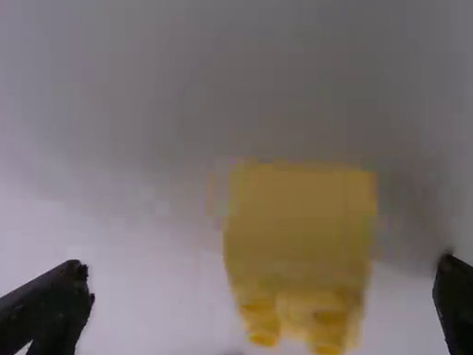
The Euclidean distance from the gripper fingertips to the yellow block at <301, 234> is 0.024 meters.
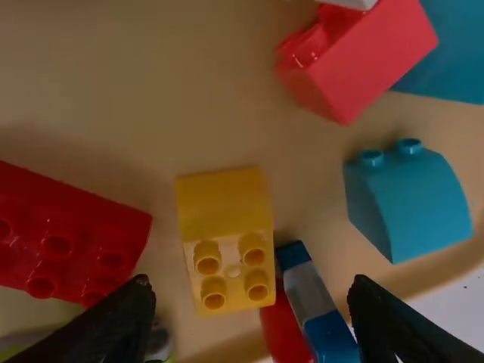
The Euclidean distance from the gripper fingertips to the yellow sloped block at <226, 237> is 0.019 meters.
